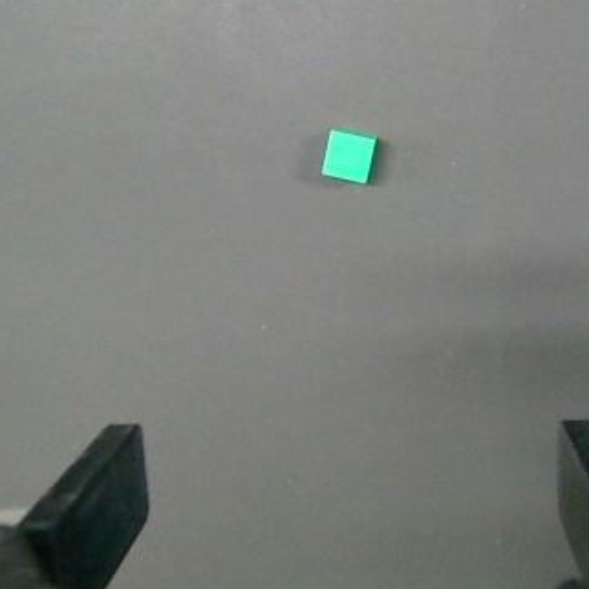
(1) Tell me how much farther the gripper must advance to line up with the green cube located at (348, 156). I need it in millimeters. No need to be exact. Leave out the unit.
Solution: 390
(2) In the left-right direction, how far is the green cube located at (348, 156) from the fingers, in millimeters? No need to be exact. Leave out the unit. Use signs: + is right.
Solution: -29
